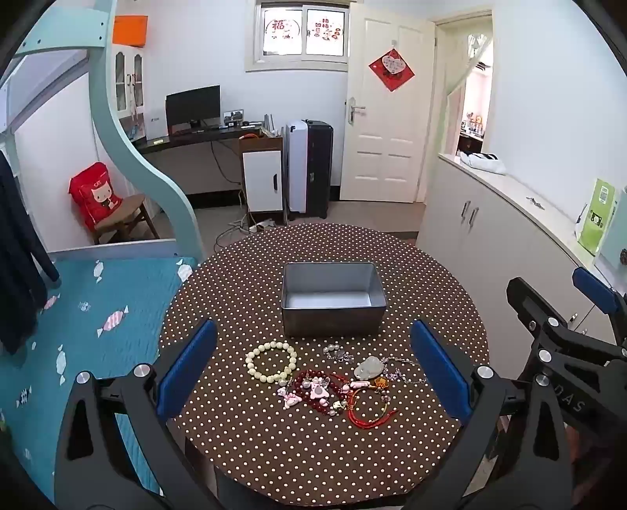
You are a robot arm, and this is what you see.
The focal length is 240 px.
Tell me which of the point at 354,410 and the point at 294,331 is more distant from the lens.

point at 294,331

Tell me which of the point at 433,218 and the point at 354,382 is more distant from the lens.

point at 433,218

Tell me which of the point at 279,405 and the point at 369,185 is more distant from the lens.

point at 369,185

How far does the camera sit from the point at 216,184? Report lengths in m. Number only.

2.205

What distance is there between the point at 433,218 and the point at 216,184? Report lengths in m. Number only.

1.969

